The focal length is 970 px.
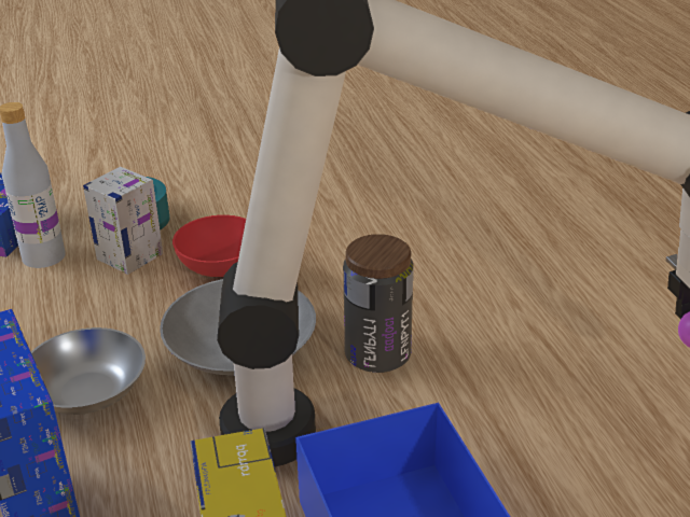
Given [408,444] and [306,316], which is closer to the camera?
[408,444]

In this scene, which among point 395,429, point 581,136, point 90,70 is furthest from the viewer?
point 90,70

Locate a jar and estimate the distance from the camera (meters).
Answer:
[377, 303], 1.094 meters

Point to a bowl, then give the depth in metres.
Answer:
(88, 368), 1.165 metres

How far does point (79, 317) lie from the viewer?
126.0 centimetres

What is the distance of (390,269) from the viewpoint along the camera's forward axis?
107.6 cm

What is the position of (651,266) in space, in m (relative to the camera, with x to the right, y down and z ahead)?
(0.422, 0.011, 1.338)

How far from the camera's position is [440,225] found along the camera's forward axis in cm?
143.6

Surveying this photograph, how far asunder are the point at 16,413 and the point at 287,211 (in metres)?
0.29

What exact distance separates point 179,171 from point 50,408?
0.83m

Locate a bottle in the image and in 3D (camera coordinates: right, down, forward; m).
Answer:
(29, 193), at (-0.420, -0.087, 1.294)

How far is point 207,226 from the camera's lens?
1.38m

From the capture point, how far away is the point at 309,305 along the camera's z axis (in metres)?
1.21

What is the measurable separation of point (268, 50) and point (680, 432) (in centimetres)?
126.9

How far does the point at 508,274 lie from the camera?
4.356ft

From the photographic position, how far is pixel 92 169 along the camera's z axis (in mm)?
1600

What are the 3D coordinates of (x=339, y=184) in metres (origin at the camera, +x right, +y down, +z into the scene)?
(-0.009, -0.117, 1.545)

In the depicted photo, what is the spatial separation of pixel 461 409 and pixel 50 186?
25.00 inches

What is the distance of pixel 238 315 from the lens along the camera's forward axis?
926 mm

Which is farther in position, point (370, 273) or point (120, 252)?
point (120, 252)

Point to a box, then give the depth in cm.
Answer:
(123, 220), 129.8 cm
